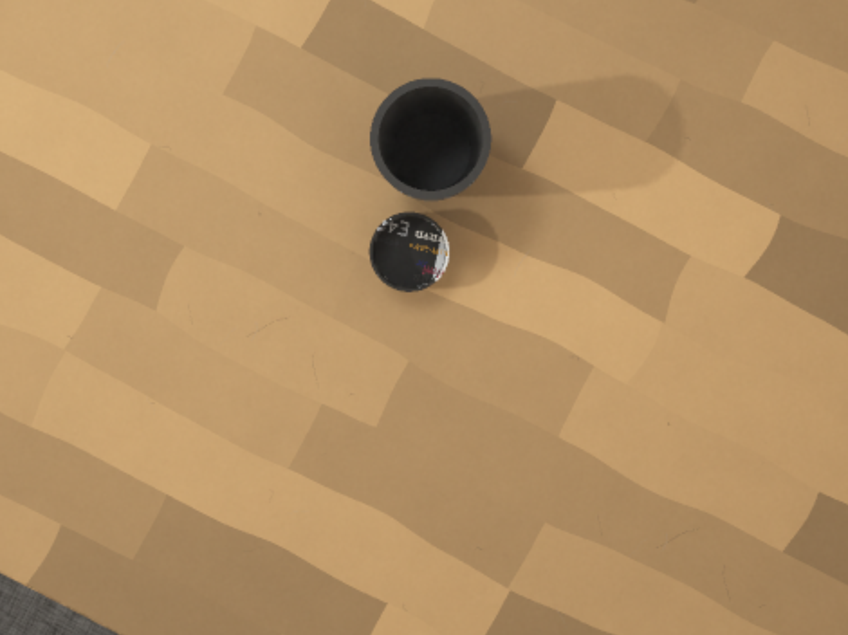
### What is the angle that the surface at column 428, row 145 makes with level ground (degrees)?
0

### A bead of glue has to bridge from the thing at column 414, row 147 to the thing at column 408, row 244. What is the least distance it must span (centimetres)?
0.7

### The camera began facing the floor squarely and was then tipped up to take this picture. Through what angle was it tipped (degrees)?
3

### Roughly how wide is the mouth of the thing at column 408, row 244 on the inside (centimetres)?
3.8

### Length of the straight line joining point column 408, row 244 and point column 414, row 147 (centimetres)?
5.1

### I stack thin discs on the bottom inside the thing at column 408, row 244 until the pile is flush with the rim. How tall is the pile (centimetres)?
1.4

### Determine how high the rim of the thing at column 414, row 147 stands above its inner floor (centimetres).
6.4

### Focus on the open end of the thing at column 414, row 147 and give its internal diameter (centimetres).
4.9

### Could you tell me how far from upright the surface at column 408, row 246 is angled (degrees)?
90

